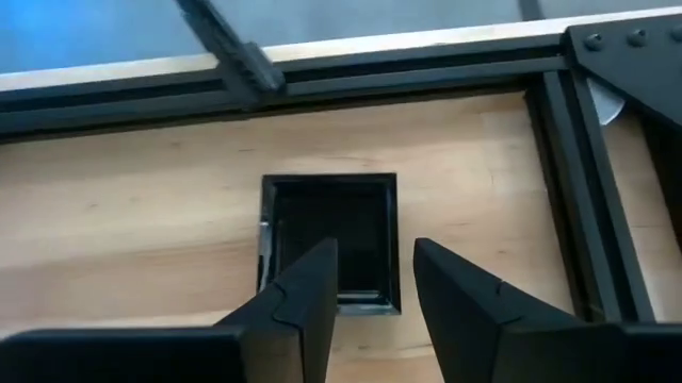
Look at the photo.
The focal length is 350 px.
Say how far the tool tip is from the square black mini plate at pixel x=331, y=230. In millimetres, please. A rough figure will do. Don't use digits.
Fifty-seven millimetres.
